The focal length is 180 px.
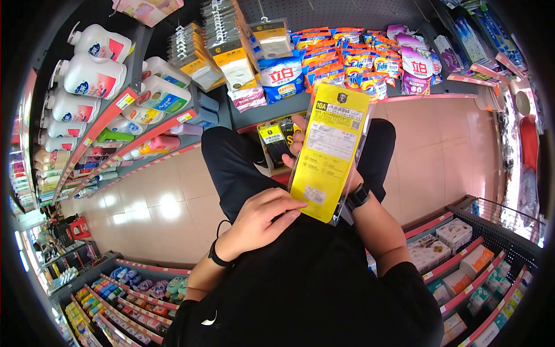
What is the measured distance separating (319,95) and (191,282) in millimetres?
475

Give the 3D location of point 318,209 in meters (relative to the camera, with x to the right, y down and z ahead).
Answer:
(0.069, 0.064, 0.315)

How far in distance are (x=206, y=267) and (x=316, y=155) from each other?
0.31m

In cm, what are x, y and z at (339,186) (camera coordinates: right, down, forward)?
(10.0, 2.0, 29.3)

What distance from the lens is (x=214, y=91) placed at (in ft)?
2.65

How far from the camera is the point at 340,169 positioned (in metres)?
0.29

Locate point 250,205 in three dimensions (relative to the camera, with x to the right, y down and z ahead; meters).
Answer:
(-0.050, 0.051, 0.287)

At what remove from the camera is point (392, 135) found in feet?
1.68

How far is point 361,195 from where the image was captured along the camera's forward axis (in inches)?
13.03

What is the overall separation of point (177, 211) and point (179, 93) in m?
1.13

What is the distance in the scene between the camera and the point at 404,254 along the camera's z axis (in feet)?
0.92

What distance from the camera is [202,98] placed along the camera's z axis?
28.66 inches

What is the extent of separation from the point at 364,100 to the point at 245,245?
315 millimetres

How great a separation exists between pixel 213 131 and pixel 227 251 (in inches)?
16.97

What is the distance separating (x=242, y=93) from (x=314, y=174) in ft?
2.28

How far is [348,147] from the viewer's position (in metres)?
0.28

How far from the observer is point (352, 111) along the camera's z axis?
26.2 cm

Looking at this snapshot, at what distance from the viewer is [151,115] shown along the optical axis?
19.70 inches
